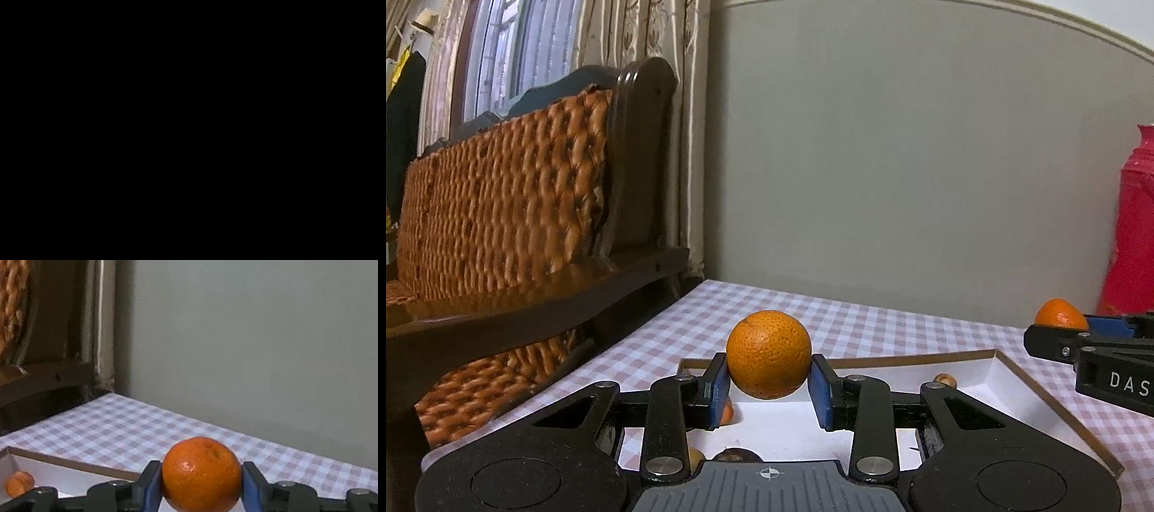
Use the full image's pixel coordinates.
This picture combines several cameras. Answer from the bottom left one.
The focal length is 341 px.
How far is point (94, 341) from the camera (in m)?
0.68
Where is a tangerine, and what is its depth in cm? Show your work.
Position in the image: (201, 477)
Edge pixels: (162, 478), (241, 478)
Size in the image = 241 − 162 = 79 px
Physical size ≈ 3.0 cm
Depth = focal length × physical size / size in the image = 341 × 3.0 / 79 = 12.9 cm
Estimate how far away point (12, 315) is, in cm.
57.9
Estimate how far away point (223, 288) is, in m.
0.57
